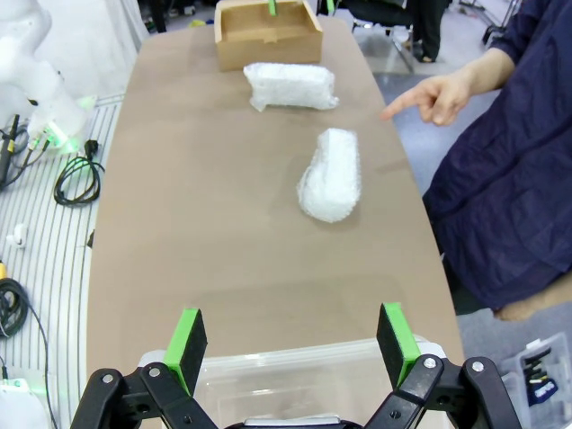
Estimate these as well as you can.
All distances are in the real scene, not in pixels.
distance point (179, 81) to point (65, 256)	0.496 meters
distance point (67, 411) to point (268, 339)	0.485 meters
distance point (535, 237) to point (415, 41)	2.360 meters
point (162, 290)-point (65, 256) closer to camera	point (162, 290)
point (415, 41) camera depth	2.215 meters
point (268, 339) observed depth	0.448 meters
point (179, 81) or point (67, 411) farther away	point (179, 81)
